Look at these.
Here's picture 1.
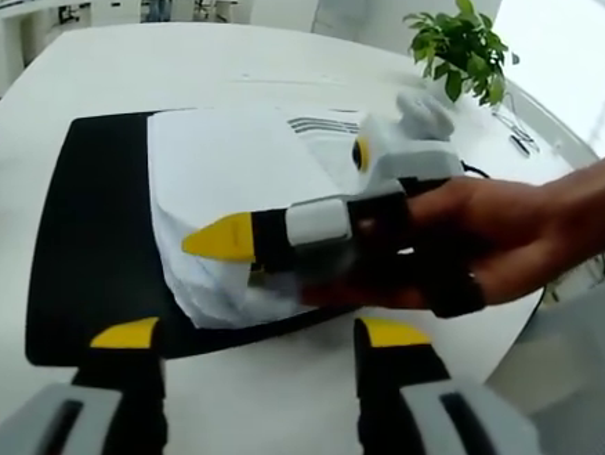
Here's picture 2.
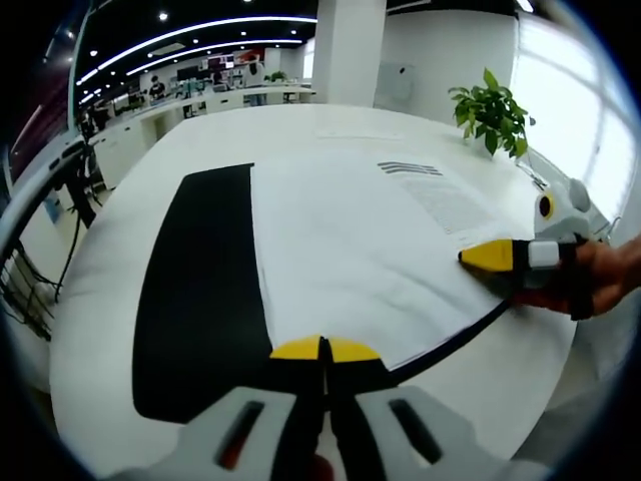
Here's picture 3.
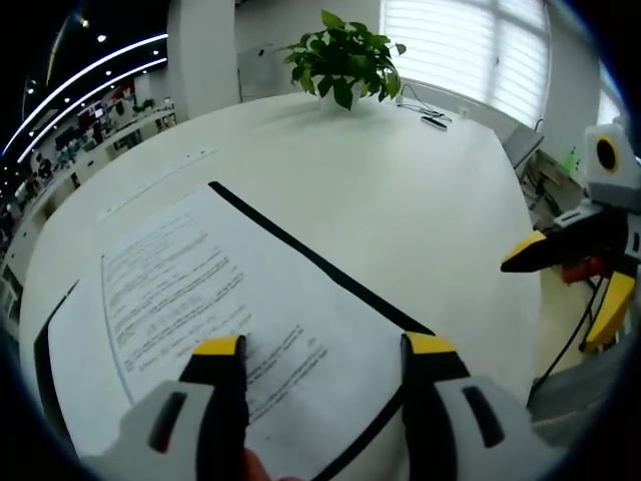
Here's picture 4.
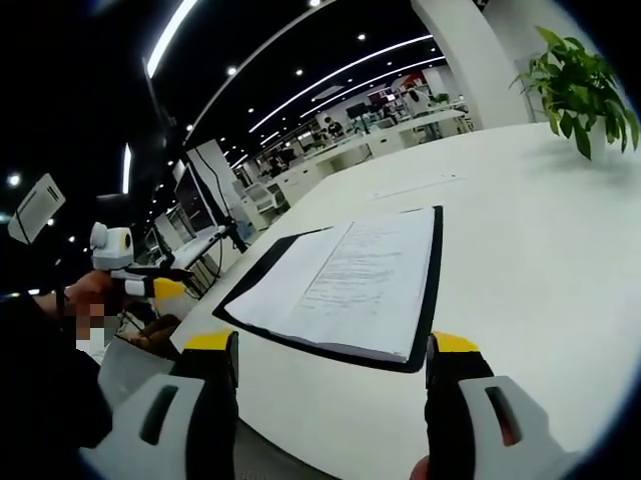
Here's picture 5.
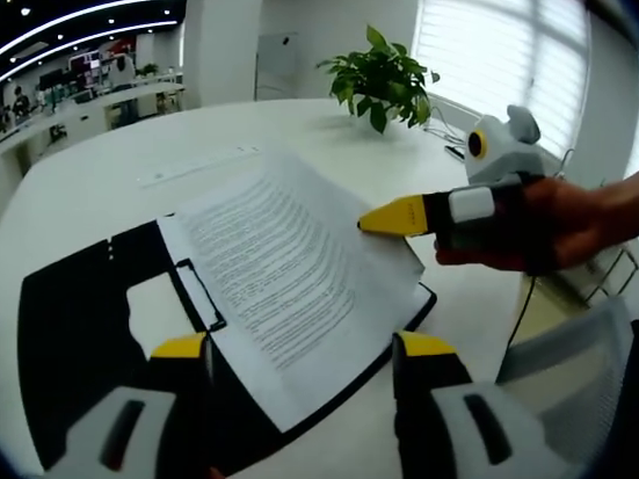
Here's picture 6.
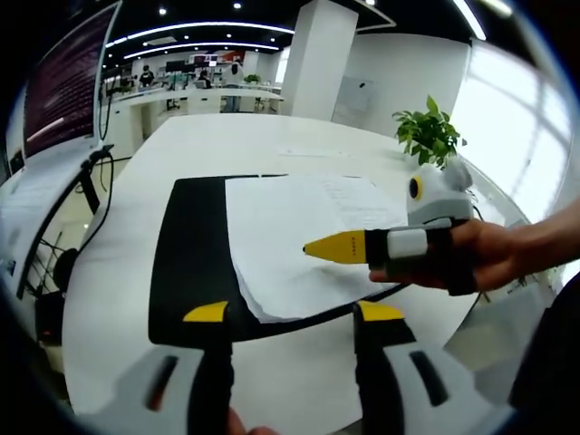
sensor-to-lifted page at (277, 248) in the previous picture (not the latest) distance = 277 millimeters
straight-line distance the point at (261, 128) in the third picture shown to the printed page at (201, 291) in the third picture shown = 462 millimeters
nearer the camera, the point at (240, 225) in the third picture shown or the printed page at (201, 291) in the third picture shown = The printed page at (201, 291) in the third picture shown
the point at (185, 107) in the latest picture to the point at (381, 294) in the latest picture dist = 5938 millimeters
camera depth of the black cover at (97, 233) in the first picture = 199 millimeters
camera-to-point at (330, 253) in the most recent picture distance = 172 millimeters
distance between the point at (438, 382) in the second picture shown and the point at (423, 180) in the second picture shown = 278 millimeters
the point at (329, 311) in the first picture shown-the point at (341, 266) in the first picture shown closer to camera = The point at (341, 266) in the first picture shown
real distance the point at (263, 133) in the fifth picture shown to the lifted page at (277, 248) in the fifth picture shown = 473 millimeters
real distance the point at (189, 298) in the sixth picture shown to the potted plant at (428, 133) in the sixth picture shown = 1006 millimeters
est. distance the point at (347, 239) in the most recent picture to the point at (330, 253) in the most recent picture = 21 millimeters
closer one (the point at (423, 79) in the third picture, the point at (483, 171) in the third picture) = The point at (483, 171) in the third picture
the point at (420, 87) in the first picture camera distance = 854 millimeters
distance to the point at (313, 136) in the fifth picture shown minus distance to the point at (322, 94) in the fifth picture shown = -1915 millimeters
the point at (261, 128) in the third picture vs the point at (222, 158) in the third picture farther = The point at (261, 128) in the third picture
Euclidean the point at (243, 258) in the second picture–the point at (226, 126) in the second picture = 531 millimeters
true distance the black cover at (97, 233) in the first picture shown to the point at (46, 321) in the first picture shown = 90 millimeters
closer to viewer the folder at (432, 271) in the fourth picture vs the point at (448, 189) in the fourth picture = The folder at (432, 271) in the fourth picture
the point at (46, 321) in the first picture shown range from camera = 137 millimeters
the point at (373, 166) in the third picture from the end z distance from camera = 948 millimeters
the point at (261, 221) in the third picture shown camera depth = 207 millimeters
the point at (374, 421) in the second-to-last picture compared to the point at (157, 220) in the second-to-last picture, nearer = The point at (374, 421) in the second-to-last picture
